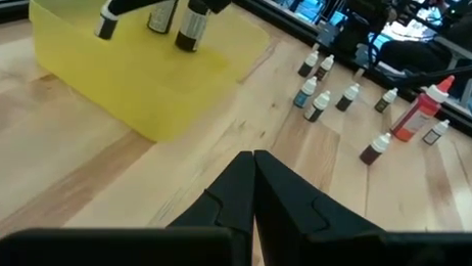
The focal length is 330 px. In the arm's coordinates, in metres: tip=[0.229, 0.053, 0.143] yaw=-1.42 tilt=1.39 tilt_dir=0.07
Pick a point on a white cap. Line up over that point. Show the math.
White cap: pixel (380, 142)
Where the gripper would land: below the image
Gap right in the image ≈ 0.245 m
Gap up in the image ≈ 0.255 m
Image right, in the arm's axes = (cos(yaw), sin(yaw)) = (cos(-1.42), sin(-1.42)) = (0.150, -0.989)
Image up, in the arm's axes = (-sin(yaw), cos(yaw)) = (0.989, 0.150)
Move = gap right × image right + gap up × image up = 0.245 × (0.150, -0.989) + 0.255 × (0.989, 0.150) = (0.289, -0.204) m
New position = tip + move = (0.229, 0.053) + (0.289, -0.204) = (0.518, -0.151) m
Length of the move = √(0.289² + (-0.204)²) = 0.354 m
Lined up before moving (within 0.02 m)? 0.354 ≥ 0.02, so no
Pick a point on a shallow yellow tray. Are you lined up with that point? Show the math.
Shallow yellow tray: pixel (155, 84)
Where the gripper would land: below the image
Gap right in the image ≈ -0.042 m
Gap up in the image ≈ 0.171 m
Image right, in the arm's axes = (cos(yaw), sin(yaw)) = (cos(-1.42), sin(-1.42)) = (0.150, -0.989)
Image up, in the arm's axes = (-sin(yaw), cos(yaw)) = (0.989, 0.150)
Move = gap right × image right + gap up × image up = -0.042 × (0.150, -0.989) + 0.171 × (0.989, 0.150) = (0.163, 0.067) m
New position = tip + move = (0.229, 0.053) + (0.163, 0.067) = (0.392, 0.120) m
Length of the move = √(0.163² + 0.067²) = 0.176 m
Lined up (within 0.02 m)? 0.176 ≥ 0.02, so no
